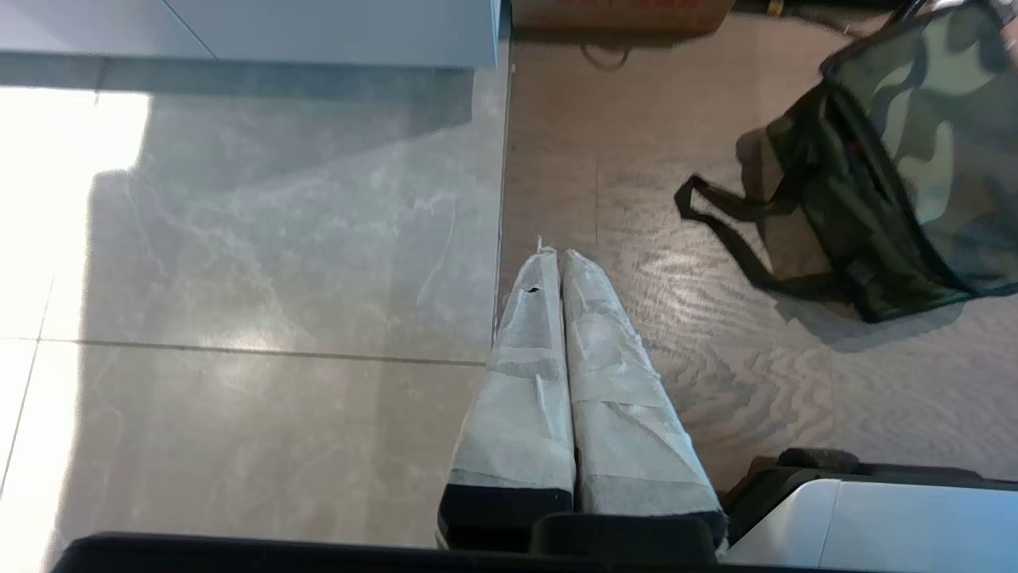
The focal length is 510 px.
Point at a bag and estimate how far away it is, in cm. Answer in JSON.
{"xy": [895, 140], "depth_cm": 52.2}
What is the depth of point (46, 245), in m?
0.666
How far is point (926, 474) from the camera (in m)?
0.394
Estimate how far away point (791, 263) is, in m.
0.658
